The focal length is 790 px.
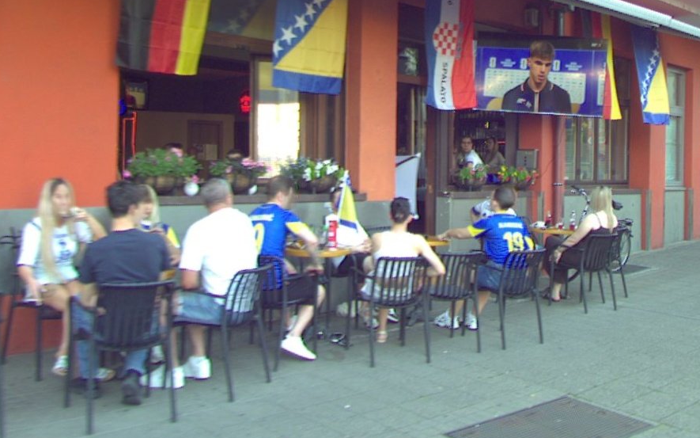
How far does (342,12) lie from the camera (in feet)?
24.4

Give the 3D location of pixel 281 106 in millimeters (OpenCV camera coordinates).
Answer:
(-734, -1160, 8378)

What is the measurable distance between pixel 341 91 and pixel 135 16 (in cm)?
285

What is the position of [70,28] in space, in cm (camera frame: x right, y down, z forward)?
(-213, -139, 594)

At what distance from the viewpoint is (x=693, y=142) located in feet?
45.6

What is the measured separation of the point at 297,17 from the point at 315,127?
1393 millimetres

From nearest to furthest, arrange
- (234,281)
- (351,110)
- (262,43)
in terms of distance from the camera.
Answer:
(234,281) < (262,43) < (351,110)

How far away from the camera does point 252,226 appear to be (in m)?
5.26

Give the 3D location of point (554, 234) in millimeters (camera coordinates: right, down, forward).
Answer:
(2274, 154, 8689)

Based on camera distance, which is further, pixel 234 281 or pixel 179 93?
pixel 179 93

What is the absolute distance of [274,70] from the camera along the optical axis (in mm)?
6898

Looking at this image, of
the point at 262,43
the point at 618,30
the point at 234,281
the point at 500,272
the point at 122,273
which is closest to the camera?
the point at 122,273

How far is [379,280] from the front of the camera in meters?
6.08

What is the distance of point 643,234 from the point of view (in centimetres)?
1282

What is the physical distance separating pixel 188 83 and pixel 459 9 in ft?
28.1

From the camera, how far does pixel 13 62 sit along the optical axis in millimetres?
5642

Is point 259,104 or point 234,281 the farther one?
point 259,104

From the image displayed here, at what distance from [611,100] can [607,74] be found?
0.36m

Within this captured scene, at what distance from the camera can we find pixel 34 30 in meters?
5.73

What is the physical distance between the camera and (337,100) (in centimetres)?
836

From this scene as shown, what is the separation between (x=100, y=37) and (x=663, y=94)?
8.86 m

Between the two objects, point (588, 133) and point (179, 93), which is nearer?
point (588, 133)

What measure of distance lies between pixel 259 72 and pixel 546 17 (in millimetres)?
4481
